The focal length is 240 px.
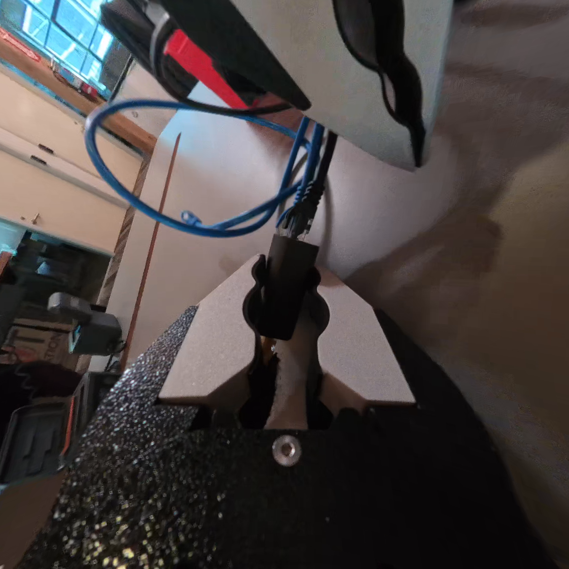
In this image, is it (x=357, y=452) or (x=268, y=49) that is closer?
(x=357, y=452)

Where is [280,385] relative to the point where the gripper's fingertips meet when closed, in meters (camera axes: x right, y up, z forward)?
(-0.002, -0.080, -0.001)

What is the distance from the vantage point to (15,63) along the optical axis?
2.311m

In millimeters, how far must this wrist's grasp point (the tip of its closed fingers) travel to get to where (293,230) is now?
35

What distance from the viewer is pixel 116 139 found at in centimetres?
419.9

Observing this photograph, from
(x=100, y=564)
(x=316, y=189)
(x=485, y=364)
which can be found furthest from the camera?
(x=316, y=189)

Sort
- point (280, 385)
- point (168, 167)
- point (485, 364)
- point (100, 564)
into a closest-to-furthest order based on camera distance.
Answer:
point (100, 564)
point (485, 364)
point (280, 385)
point (168, 167)

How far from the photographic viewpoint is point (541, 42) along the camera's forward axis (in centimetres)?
11.6

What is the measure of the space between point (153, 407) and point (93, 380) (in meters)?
0.264

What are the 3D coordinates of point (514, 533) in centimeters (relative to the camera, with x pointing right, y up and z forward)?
(4.1, -4.4, 4.3)

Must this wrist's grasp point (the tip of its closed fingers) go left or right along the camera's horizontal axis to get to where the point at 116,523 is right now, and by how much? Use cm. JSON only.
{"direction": "left", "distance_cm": 2.8}

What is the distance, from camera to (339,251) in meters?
0.155

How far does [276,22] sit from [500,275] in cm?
12.0

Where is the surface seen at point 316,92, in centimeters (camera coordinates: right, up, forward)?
(1.1, 6.6, 8.2)

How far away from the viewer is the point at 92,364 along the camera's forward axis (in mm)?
419

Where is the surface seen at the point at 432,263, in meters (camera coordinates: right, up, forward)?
(0.073, 0.010, 0.117)

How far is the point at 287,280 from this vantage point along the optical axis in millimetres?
116

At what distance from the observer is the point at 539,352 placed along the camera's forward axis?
0.085 metres

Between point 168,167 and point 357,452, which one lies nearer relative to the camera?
point 357,452

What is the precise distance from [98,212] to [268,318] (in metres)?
4.668

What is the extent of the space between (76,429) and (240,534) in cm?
27.7

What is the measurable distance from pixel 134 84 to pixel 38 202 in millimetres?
2072

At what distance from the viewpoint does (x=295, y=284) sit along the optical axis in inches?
4.60

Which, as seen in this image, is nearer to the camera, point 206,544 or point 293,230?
point 206,544

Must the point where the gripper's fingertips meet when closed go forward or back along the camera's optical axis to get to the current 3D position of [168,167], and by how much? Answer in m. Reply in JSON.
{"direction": "forward", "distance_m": 0.362}

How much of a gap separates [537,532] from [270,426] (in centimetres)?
11.4

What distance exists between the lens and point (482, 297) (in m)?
0.100
